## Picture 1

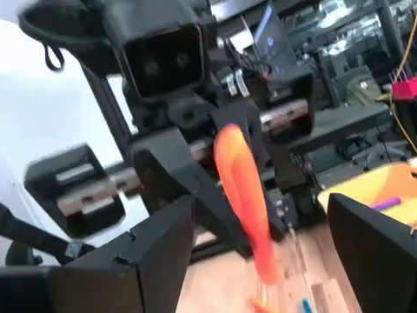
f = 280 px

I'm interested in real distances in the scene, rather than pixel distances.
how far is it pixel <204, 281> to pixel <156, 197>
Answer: 54.4 centimeters
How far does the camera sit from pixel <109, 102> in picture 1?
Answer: 72.3 centimeters
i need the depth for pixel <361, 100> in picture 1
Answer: 297.5 centimeters
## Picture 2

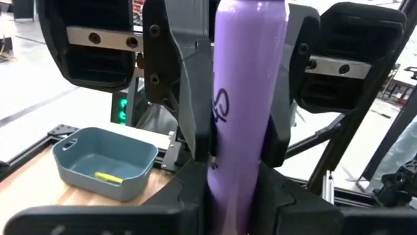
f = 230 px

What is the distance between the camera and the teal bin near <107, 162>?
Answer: 60.8 centimeters
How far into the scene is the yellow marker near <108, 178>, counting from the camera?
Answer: 52.9 centimeters
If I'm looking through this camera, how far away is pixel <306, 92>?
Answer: 15.2 centimeters
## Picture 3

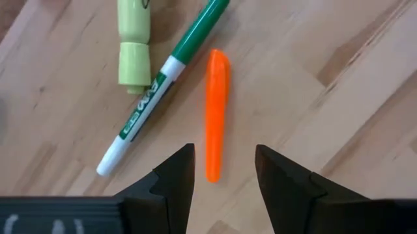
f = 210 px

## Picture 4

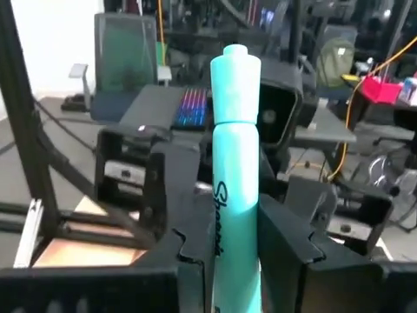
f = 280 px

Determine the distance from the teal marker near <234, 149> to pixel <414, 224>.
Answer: 243.1 centimeters
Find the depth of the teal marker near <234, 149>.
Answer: 9.3 centimeters
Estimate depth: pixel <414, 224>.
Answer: 197.9 centimeters
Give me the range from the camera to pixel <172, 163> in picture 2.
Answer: 65.2 centimeters
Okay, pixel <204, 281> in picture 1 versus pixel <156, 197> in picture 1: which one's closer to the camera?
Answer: pixel <156, 197> in picture 1
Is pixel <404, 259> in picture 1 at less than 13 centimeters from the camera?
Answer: yes
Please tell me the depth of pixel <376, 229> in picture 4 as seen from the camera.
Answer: 16.7 centimeters
